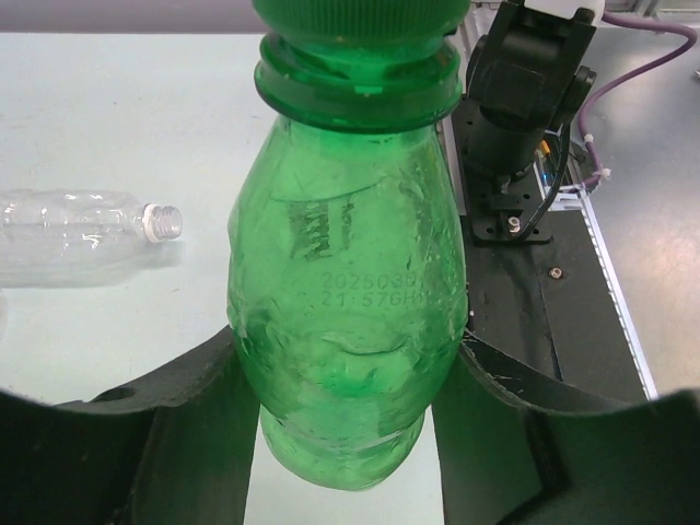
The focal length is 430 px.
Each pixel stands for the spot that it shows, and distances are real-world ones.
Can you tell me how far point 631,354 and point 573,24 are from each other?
24.0 centimetres

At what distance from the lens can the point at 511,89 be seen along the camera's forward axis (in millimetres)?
310

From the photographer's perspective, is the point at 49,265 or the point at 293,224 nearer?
the point at 293,224

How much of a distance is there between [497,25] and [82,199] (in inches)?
13.54

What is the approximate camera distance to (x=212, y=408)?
83 millimetres

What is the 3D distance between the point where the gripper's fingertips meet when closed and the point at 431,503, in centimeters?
19.1

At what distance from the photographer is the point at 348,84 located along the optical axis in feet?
0.222

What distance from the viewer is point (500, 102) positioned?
1.047 ft

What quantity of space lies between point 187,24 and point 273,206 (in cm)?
65.0

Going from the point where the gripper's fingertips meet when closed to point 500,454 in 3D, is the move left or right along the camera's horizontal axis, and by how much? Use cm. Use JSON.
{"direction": "right", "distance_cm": 2.7}

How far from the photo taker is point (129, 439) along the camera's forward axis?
53 millimetres

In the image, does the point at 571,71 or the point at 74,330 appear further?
the point at 74,330

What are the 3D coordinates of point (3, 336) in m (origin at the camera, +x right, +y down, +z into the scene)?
(-0.276, 0.056, 0.333)

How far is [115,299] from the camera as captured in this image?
0.350 metres

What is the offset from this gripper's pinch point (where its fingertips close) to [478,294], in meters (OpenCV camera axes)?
(0.103, 0.006, 0.199)

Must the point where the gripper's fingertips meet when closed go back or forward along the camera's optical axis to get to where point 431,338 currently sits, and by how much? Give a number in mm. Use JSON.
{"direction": "back", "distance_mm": 56}

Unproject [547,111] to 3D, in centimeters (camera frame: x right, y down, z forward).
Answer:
(14.0, -11.2, 30.6)

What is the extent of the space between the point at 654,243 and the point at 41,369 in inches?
20.26

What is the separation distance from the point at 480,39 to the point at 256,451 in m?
0.336

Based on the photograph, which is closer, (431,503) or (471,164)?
(431,503)

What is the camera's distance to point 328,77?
0.221ft

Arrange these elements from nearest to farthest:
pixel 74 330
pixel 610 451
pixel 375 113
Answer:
1. pixel 610 451
2. pixel 375 113
3. pixel 74 330

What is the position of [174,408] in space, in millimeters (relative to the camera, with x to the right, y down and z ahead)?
(-28, 22, 67)

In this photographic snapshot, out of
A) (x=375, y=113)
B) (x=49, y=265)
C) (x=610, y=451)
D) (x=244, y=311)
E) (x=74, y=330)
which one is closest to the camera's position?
(x=610, y=451)

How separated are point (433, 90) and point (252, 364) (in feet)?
0.231

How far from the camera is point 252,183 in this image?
0.292 ft

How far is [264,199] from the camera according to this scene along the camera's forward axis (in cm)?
8.4
